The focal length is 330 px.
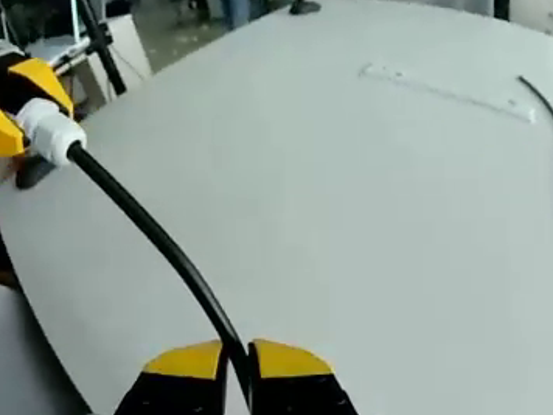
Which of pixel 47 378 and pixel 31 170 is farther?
pixel 31 170

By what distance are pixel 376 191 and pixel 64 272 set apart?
13.65 inches

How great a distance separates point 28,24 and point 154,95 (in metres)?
4.809

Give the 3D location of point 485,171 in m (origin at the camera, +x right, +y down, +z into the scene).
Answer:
(0.241, -0.035, 0.320)

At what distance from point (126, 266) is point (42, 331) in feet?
0.438

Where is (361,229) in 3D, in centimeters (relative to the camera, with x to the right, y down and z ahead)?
(7.9, 2.1, 29.8)

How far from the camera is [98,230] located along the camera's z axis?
0.345 metres

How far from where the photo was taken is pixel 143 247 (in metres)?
0.319

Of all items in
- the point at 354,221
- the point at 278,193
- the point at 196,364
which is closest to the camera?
the point at 196,364

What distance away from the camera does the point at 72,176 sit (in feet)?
1.441

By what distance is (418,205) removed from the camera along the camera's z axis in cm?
30.6

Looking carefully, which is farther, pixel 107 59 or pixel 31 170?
pixel 107 59

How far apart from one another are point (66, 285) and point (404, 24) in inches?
34.82

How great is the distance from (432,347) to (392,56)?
0.532 m

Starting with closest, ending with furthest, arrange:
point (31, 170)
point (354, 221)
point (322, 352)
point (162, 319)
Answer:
point (322, 352), point (162, 319), point (354, 221), point (31, 170)

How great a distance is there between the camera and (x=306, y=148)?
396 millimetres

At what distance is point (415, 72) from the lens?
501mm

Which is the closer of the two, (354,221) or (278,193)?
(354,221)

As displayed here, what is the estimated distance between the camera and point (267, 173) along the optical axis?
37.3cm

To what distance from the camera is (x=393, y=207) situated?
1.015 ft

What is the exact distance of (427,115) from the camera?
40.8 centimetres

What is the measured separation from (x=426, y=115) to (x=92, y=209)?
0.463 metres

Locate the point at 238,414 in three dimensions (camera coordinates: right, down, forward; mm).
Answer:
(-21, 145, 197)
